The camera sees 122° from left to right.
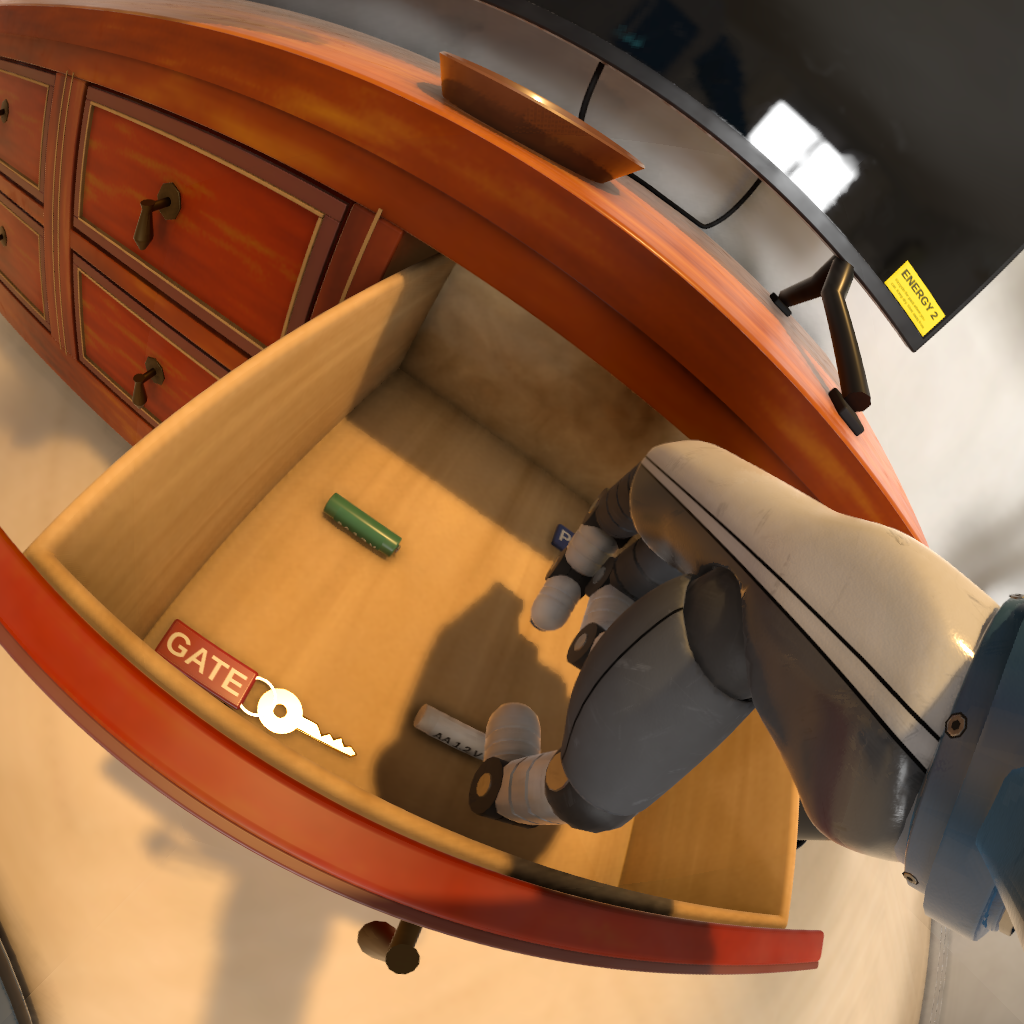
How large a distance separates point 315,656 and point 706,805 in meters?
0.23

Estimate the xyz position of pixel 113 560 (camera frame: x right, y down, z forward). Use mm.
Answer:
(-132, 16, 121)

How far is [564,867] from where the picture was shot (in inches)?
8.68

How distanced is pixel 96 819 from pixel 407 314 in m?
0.58

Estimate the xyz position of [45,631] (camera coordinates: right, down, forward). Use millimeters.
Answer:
(-97, 25, 64)

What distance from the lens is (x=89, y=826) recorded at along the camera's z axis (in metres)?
0.28

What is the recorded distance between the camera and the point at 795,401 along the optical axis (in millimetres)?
213

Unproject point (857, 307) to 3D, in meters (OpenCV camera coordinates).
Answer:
(0.448, -0.265, 0.473)

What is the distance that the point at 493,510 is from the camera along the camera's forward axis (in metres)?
0.34

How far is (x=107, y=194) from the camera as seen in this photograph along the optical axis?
0.24 meters

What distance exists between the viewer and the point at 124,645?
87mm

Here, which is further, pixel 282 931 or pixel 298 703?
pixel 282 931

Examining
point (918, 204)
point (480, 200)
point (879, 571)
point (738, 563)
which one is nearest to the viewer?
point (879, 571)

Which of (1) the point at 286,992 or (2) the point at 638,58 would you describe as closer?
(2) the point at 638,58

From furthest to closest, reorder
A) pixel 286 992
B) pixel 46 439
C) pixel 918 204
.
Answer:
pixel 46 439
pixel 286 992
pixel 918 204

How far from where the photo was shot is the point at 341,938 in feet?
1.18

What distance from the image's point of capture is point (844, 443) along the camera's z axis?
0.22 m

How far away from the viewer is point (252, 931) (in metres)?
0.32

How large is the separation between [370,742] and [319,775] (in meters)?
0.13

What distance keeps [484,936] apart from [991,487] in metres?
0.94

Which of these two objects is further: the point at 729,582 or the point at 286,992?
the point at 286,992

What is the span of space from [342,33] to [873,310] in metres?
0.70

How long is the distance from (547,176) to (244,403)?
163 mm
